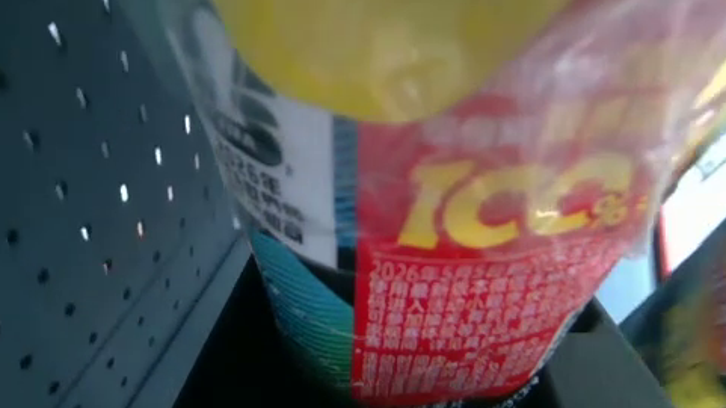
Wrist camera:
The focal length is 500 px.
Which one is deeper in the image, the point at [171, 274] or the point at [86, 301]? point at [171, 274]
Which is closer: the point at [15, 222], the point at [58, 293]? point at [15, 222]
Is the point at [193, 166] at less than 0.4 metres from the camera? yes
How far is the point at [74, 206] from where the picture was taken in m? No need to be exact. 0.19
